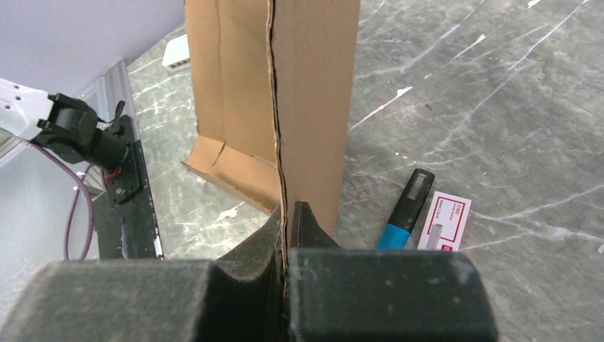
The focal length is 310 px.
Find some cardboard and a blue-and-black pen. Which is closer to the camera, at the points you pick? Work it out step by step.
Cardboard: pixel (244, 28), depth ≈ 37.0 cm
Blue-and-black pen: pixel (405, 214), depth ≈ 33.4 cm
Depths: 33.4 < 37.0
Closer to the camera: blue-and-black pen
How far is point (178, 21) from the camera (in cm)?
72.0
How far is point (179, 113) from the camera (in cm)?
57.9
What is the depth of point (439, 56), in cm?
41.2
